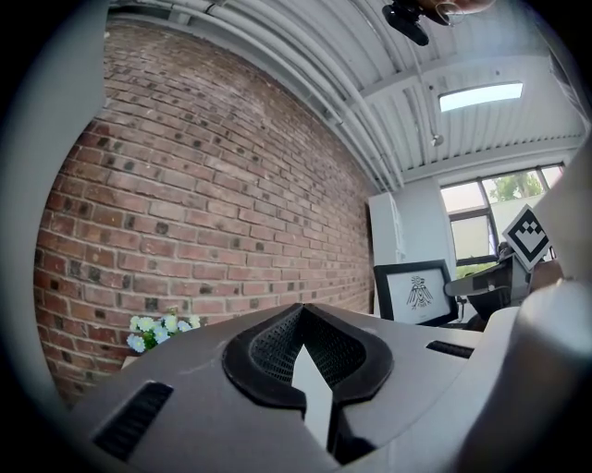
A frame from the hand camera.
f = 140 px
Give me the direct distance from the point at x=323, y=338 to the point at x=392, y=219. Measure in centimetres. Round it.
158
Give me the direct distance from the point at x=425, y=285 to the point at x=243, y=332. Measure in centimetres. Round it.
26
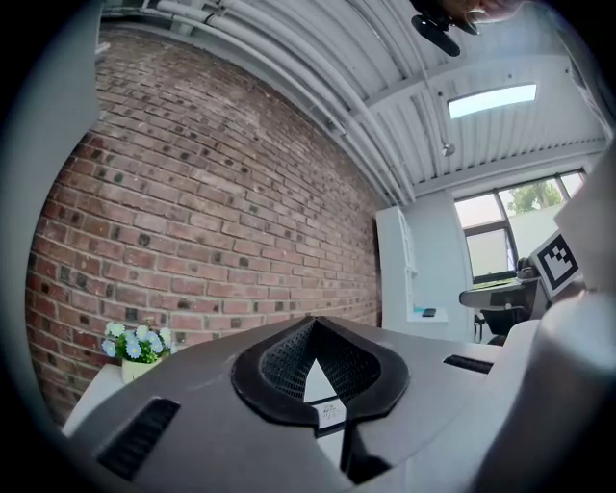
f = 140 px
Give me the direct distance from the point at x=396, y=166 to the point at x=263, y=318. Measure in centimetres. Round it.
203
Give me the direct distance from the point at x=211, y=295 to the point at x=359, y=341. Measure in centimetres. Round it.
53
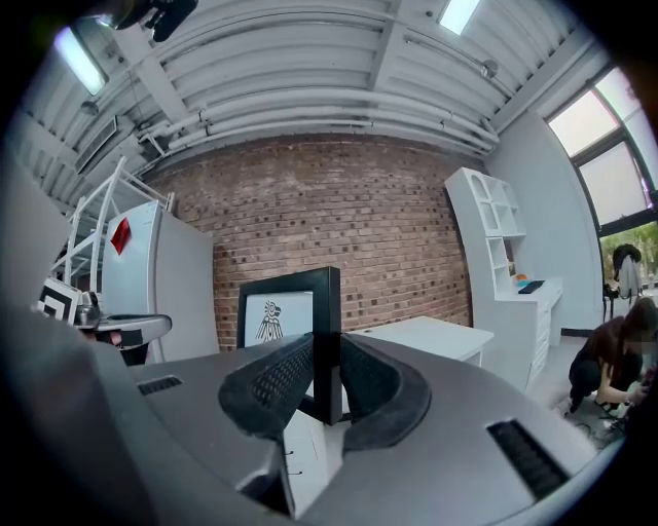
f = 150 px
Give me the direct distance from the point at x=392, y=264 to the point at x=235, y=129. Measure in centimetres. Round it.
174
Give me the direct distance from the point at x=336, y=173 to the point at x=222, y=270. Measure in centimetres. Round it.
118
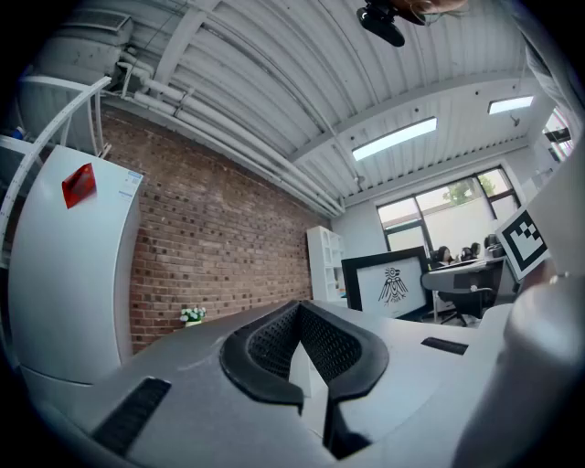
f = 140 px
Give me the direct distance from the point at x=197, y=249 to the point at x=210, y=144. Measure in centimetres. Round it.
117
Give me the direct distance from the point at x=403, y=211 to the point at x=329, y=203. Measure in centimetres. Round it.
174
